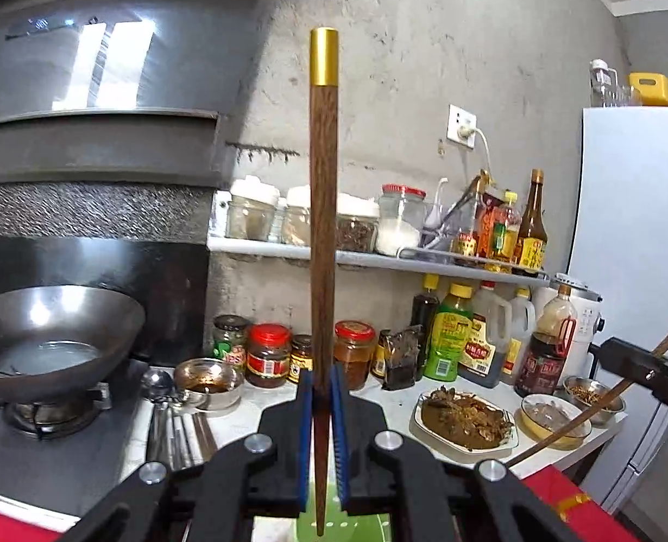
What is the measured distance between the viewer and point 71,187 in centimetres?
48.5

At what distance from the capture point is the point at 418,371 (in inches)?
29.39

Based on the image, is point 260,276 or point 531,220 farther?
point 531,220

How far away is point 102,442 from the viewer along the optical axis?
0.341 meters

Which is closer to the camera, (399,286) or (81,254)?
(81,254)

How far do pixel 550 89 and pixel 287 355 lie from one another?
3.663ft

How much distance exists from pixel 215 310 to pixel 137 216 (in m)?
0.244

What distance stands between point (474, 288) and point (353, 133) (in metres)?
0.473

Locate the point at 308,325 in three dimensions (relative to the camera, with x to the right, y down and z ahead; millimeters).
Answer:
(-55, 116, 706)

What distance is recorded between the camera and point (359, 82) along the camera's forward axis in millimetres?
628

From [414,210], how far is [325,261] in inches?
22.33

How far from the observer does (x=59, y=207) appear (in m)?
0.483

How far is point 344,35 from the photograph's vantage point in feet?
1.942

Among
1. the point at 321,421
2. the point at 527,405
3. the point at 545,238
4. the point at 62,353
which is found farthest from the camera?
the point at 545,238

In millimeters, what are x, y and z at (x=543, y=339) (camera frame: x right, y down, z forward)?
(520, 157, 698)

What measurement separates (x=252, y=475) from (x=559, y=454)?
69.5 centimetres

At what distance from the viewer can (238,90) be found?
20.01 inches

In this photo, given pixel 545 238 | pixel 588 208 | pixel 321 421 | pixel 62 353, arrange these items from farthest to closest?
pixel 588 208 > pixel 545 238 > pixel 62 353 > pixel 321 421

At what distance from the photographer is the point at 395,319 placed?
2.530 feet

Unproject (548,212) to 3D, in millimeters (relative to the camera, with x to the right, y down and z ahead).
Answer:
(670, -193, 880)

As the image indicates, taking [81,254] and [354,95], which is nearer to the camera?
[81,254]

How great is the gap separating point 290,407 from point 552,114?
1.159m

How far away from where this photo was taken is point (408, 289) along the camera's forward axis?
764 millimetres
